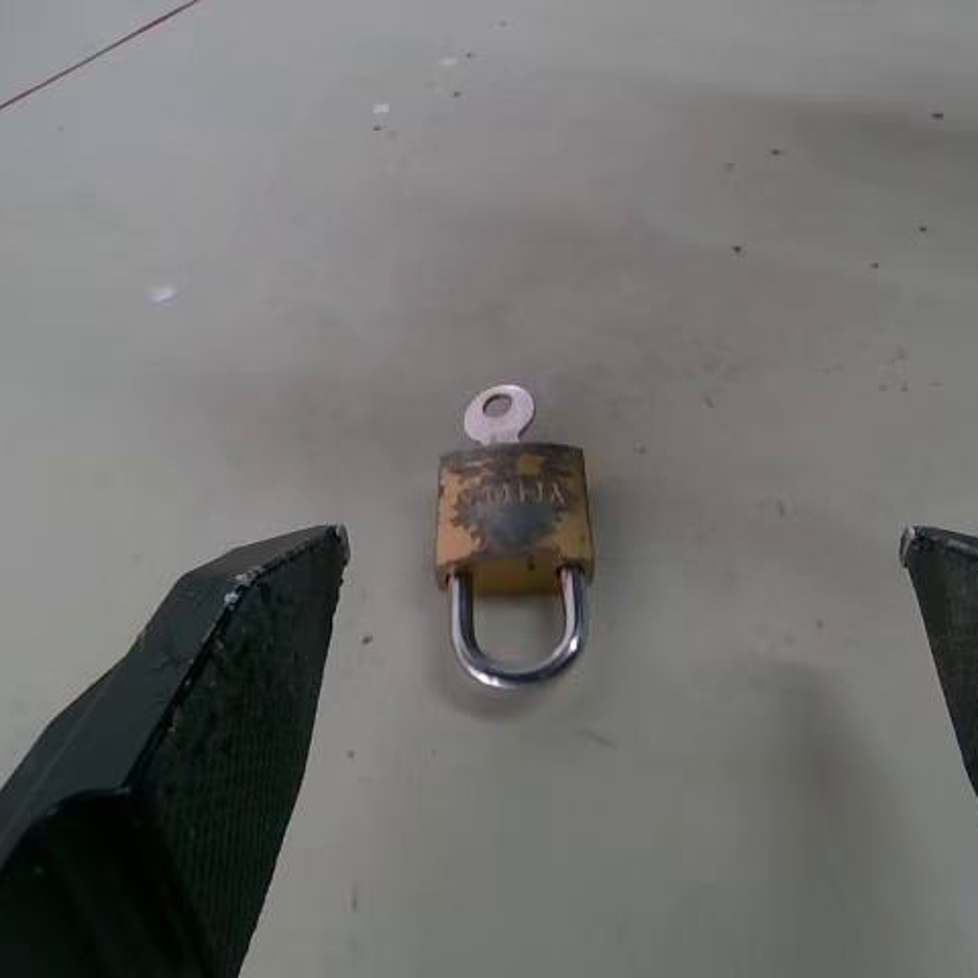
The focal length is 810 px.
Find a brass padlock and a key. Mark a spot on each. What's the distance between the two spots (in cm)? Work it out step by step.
Brass padlock: pixel (514, 516), depth ≈ 11.9 cm
Key: pixel (500, 414), depth ≈ 14.1 cm
Offset across the image ≈ 1.8 cm
Depth offset = 14.1 − 11.9 = 2.2 cm
Total distance = √(offset across the image² + depth offset²) = √(1.8² + 2.2²) = 2.8 cm
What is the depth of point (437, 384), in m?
0.15
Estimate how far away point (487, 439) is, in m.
0.14
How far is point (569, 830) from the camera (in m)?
0.10
